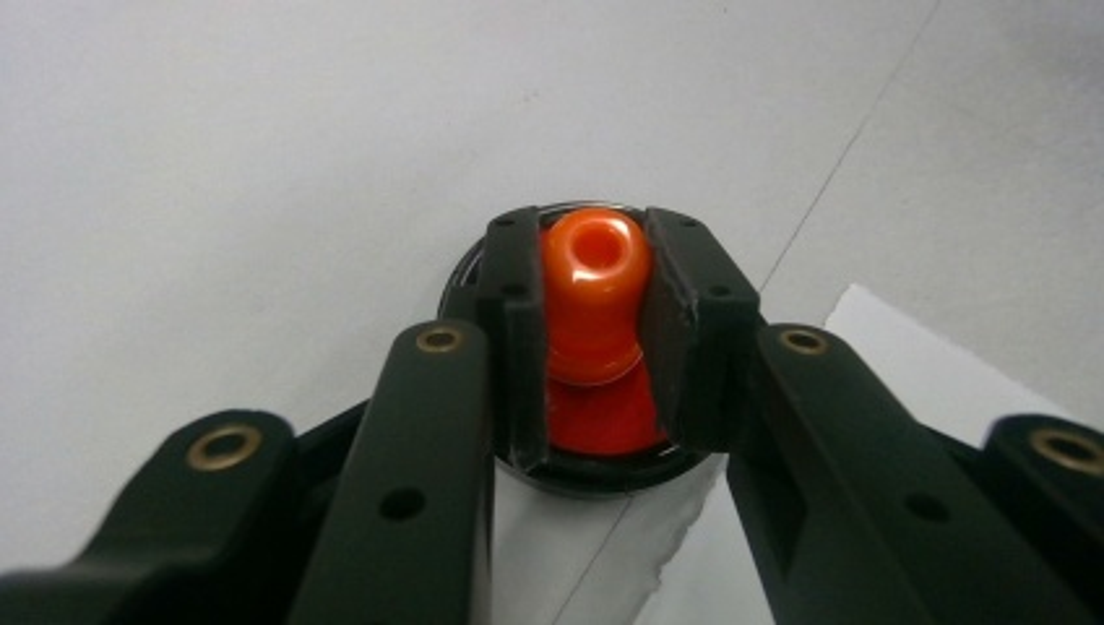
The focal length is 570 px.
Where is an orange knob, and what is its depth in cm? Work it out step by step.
Pixel: (594, 251)
Edges: (596, 209), (596, 384)
Size in pixels = 384 - 209 = 175 px
Actual size ≈ 3.3 cm
Distance = focal length * actual size / size in pixels = 570 * 3.3 / 175 = 10.7 cm
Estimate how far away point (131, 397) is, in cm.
12.2
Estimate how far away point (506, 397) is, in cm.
8.2
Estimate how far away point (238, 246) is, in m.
0.14
